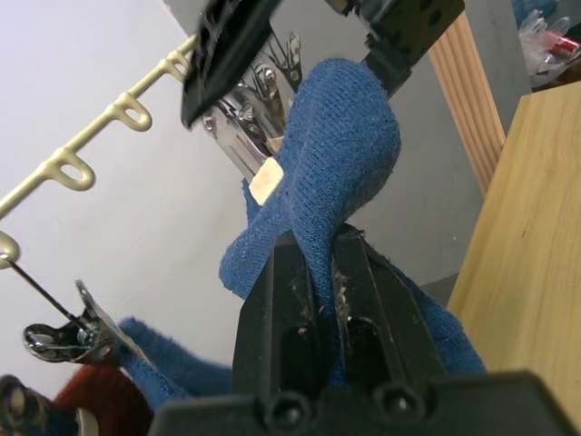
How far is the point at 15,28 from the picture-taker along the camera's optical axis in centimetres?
68.1

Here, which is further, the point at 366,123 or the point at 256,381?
the point at 366,123

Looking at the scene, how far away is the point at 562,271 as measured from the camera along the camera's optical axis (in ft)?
0.838

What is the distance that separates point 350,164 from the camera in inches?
3.32

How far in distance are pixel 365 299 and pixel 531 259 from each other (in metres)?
0.268

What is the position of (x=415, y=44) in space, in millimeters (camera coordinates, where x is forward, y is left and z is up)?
(157, -55, 77)

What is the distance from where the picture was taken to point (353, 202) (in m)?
0.088

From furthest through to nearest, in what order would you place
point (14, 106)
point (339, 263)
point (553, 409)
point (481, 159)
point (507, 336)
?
point (14, 106)
point (481, 159)
point (507, 336)
point (339, 263)
point (553, 409)

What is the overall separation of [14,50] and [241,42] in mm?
782

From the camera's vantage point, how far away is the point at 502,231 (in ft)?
1.003

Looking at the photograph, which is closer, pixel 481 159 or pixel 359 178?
pixel 359 178

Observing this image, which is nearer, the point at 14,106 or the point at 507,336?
the point at 507,336

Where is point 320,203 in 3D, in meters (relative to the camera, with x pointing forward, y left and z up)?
(0.084, -0.007, 0.003)

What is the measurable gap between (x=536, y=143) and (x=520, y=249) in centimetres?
14.0

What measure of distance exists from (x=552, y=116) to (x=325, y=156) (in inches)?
16.18

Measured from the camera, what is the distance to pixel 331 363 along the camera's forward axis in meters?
0.068

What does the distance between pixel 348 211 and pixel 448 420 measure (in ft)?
0.165

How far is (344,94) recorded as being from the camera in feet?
0.285

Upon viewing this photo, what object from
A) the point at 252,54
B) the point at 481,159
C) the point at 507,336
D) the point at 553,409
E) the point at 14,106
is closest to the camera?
the point at 553,409

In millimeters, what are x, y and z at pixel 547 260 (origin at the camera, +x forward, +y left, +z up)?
(267, -193, -32)

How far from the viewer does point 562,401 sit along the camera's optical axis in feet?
0.663

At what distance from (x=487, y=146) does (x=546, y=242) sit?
0.539 feet

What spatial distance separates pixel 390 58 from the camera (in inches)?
6.24
